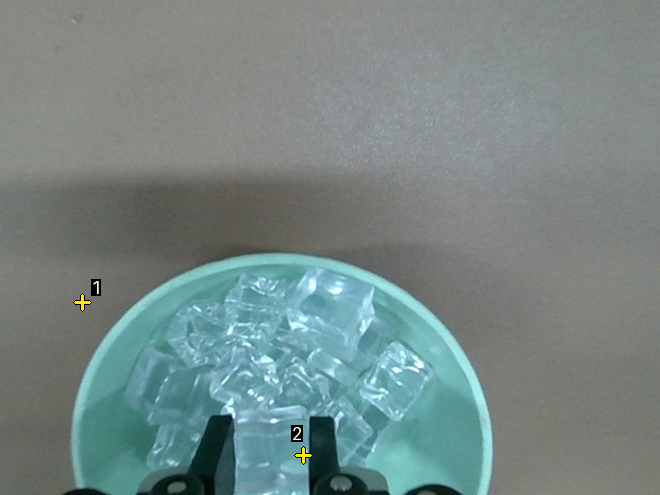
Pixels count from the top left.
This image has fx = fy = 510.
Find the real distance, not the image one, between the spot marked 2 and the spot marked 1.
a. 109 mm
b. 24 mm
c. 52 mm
a
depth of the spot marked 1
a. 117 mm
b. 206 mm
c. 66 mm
b
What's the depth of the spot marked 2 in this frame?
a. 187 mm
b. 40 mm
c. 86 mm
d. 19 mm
a
